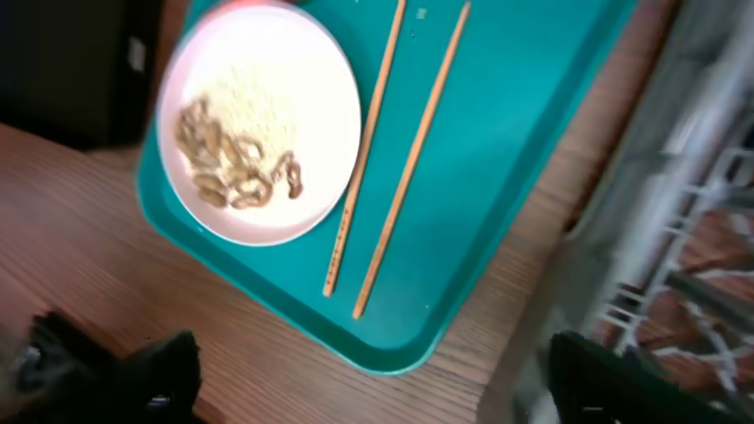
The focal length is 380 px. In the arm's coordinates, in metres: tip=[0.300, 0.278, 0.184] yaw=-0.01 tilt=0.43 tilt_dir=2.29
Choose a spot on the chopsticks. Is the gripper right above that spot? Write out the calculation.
Chopsticks: pixel (371, 126)
Going straight down, the gripper lands at: (451, 232)
Gap right in the image ≈ -0.061 m
Gap up in the image ≈ 0.076 m
Image right, in the arm's axes = (cos(yaw), sin(yaw)) = (cos(-0.01), sin(-0.01)) = (1.000, -0.010)
Image up, in the arm's axes = (-sin(yaw), cos(yaw)) = (0.010, 1.000)
Move = gap right * image right + gap up * image up = -0.061 * (1.000, -0.010) + 0.076 * (0.010, 1.000) = (-0.060, 0.077) m
New position = tip + move = (0.300, 0.278) + (-0.060, 0.077) = (0.240, 0.355) m
Length of the move = sqrt((-0.060)^2 + 0.077^2) = 0.098 m
Lined up (within 0.02 m)? 0.098 >= 0.02, so no
